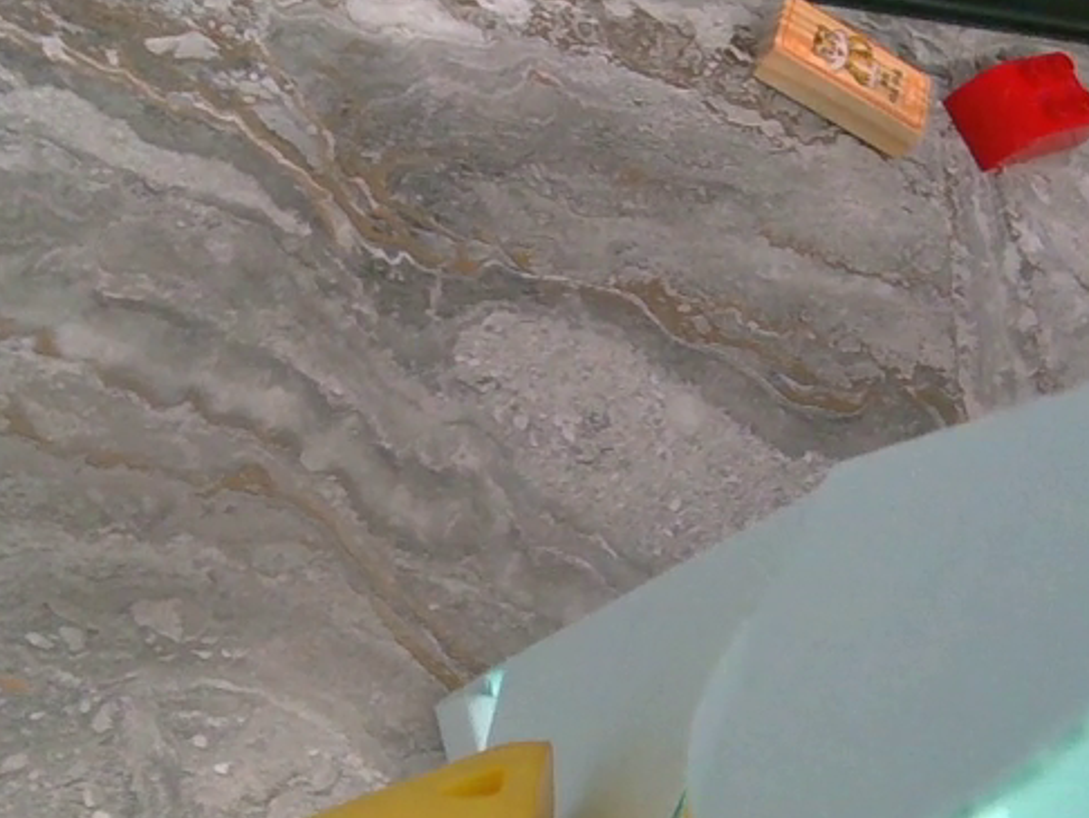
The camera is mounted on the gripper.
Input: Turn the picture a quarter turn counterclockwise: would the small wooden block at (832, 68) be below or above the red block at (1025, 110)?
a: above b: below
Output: b
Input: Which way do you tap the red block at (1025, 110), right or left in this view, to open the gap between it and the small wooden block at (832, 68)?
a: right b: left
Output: a
